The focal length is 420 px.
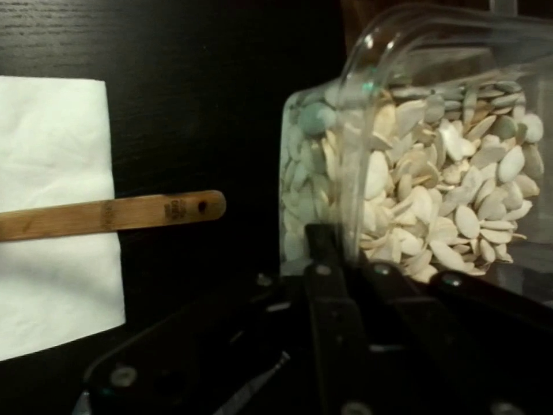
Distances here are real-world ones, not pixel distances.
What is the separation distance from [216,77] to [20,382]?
0.786 ft

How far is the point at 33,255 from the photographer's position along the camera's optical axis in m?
0.246

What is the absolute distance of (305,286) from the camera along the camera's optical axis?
0.397 ft

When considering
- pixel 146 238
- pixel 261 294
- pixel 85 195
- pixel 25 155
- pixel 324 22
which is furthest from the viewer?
pixel 324 22

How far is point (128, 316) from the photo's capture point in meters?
0.284

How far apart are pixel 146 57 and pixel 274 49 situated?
108 mm

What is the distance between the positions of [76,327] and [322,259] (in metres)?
0.201

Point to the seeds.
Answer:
(441, 189)

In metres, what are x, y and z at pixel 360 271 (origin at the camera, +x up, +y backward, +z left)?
(-0.020, -0.133, -0.026)

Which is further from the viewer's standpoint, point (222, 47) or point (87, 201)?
point (222, 47)

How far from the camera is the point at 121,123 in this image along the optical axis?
272 mm

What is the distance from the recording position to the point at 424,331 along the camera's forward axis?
95 millimetres

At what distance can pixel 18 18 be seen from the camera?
0.762 ft

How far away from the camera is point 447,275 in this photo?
0.413ft

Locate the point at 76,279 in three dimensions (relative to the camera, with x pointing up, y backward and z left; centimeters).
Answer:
(-4.6, -26.2, 12.8)

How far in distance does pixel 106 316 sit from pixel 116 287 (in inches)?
0.80

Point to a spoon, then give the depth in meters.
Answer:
[136,217], 0.278 meters

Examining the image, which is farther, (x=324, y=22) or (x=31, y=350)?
(x=324, y=22)

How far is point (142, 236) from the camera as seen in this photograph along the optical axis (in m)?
0.286
